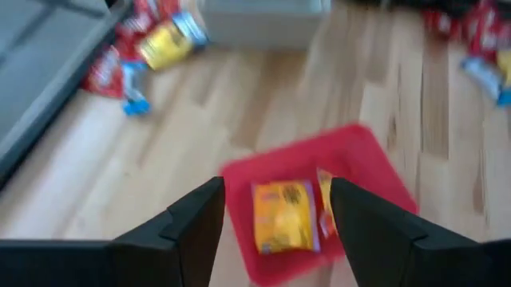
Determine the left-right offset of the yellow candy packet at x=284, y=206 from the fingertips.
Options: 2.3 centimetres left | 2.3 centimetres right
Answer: 2.3 centimetres right
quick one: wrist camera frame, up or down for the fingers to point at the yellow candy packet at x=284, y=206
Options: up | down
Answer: down
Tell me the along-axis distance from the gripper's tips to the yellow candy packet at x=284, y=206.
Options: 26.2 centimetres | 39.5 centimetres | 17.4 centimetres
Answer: 17.4 centimetres
